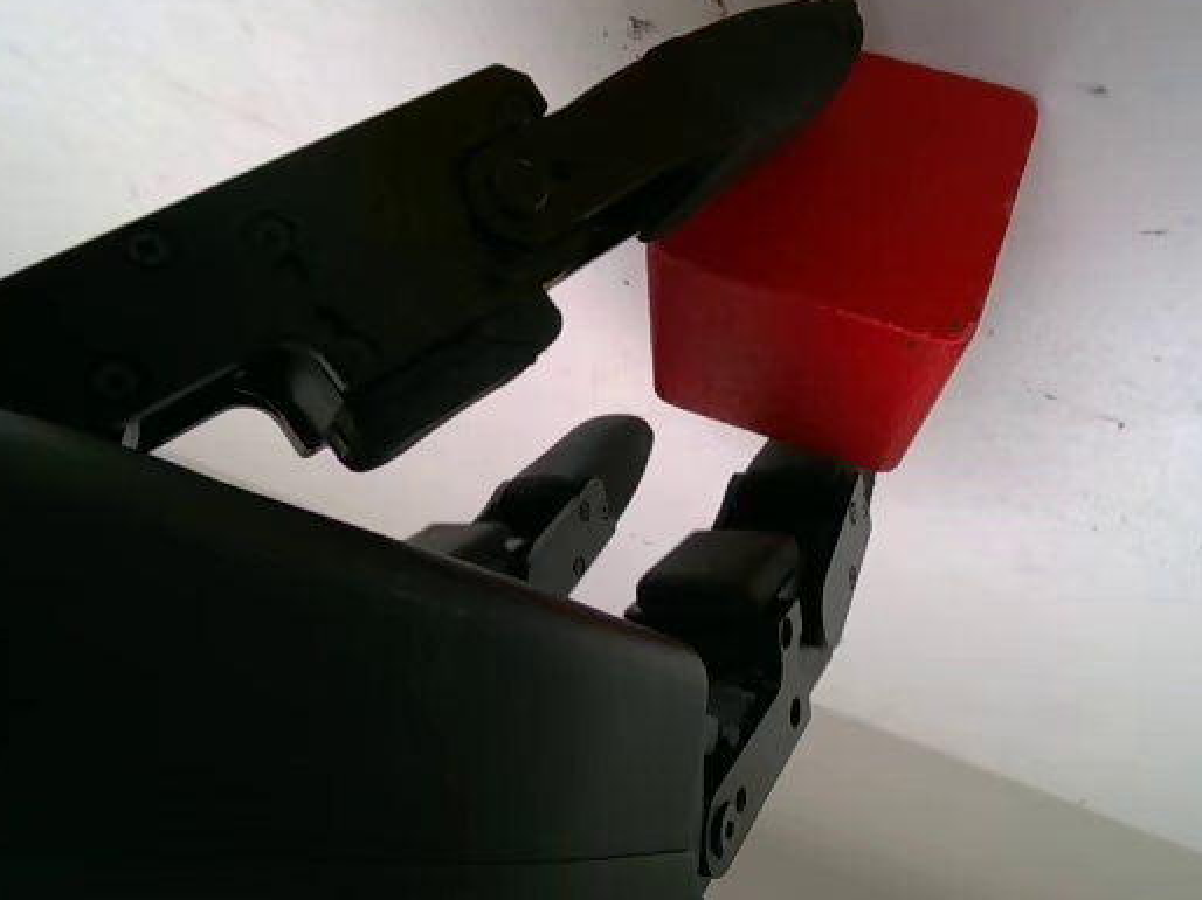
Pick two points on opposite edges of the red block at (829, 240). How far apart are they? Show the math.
Real size ≈ 6.1 cm
Endpoints: (766, 434), (889, 58)
Apparent size = √((889 − 766)² + (434 − 58)²) = 396 px
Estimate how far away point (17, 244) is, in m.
0.411
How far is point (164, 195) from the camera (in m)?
0.298
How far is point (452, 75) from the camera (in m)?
0.188
